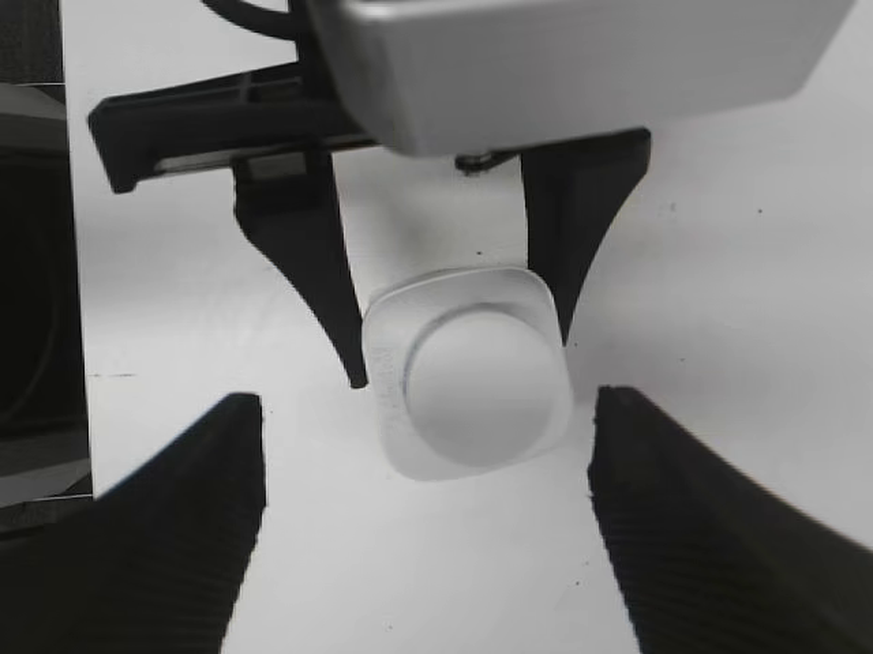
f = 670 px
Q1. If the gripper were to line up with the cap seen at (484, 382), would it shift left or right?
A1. Right

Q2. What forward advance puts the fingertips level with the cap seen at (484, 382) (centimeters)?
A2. 4.7 cm

